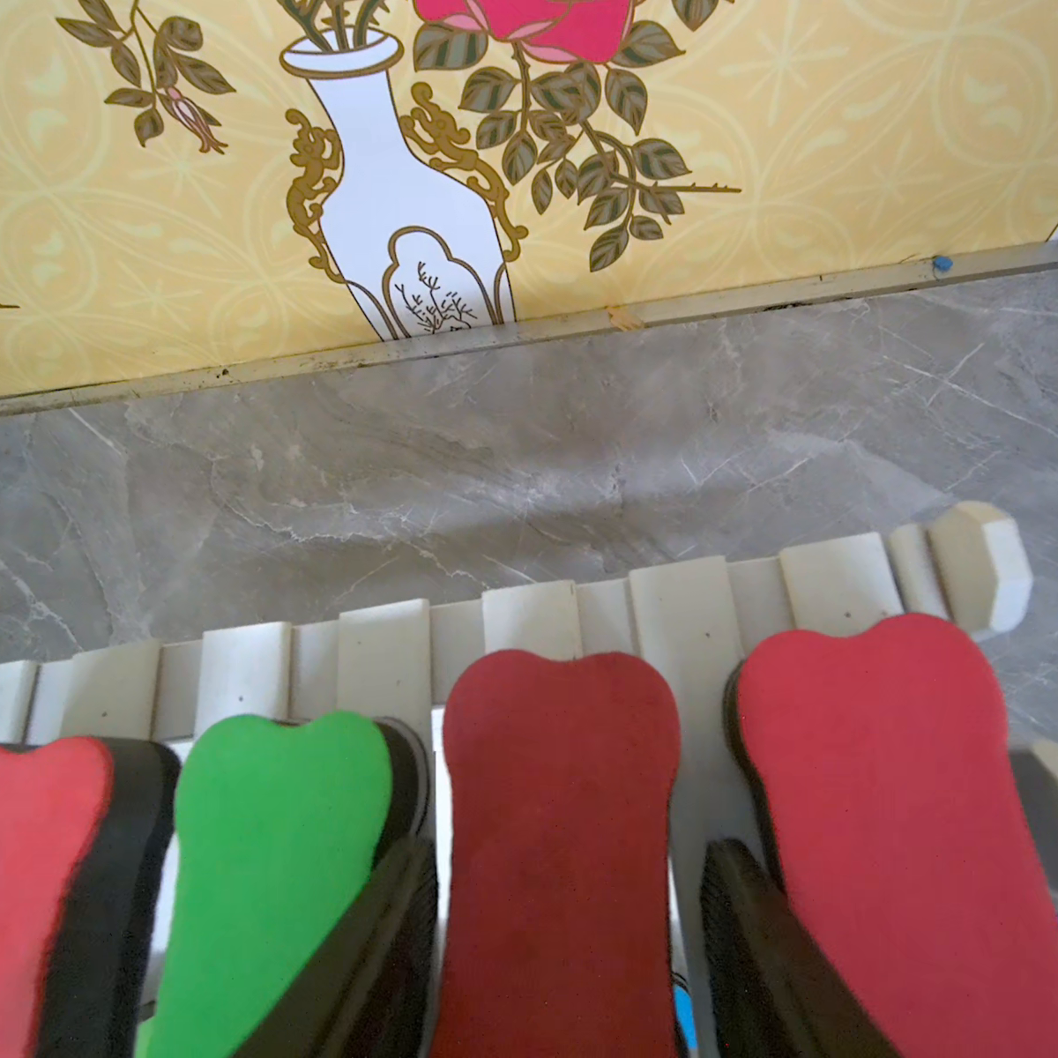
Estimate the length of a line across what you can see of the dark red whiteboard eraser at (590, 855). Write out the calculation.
Actual size ≈ 3.1 cm
Edge pixels: (452, 854), (666, 856)
Apparent size = √((666 − 452)² + (856 − 854)²) = 214 px
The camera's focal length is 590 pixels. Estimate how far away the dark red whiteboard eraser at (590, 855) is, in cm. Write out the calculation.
Depth = focal length × actual size ÷ apparent size = 590 × 3.1 ÷ 214 = 8.5 cm
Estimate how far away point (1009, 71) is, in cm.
35.9
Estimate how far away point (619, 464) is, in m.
0.446
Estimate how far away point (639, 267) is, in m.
0.479
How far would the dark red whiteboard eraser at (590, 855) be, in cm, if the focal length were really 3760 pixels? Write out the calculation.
Depth = focal length × actual size ÷ apparent size = 3760 × 3.1 ÷ 214 = 54.5 cm
